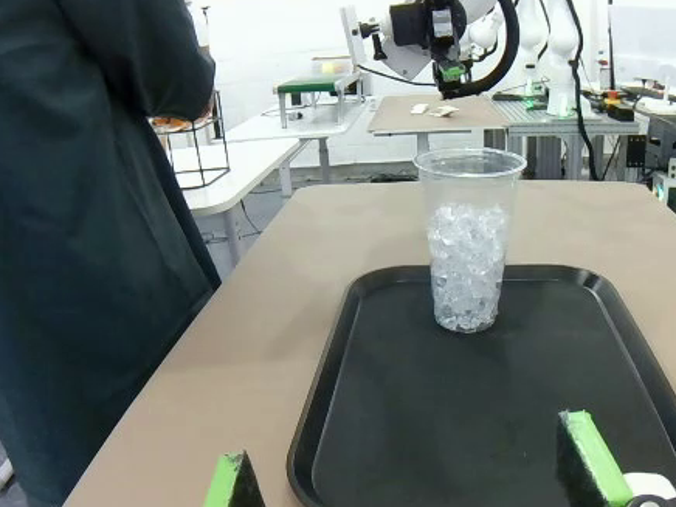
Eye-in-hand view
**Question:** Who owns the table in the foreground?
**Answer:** The photo does not show who owns the table, so I cannot tell.

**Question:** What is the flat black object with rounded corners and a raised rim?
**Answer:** A serving tray

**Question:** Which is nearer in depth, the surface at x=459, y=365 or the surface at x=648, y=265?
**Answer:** The surface at x=459, y=365.

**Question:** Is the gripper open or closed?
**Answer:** It is open.

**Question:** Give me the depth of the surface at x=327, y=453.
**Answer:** 361 millimetres.

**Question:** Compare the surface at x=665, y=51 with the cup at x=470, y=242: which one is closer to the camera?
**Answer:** The cup at x=470, y=242.

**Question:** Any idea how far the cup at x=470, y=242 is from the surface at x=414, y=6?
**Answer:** 343 millimetres.

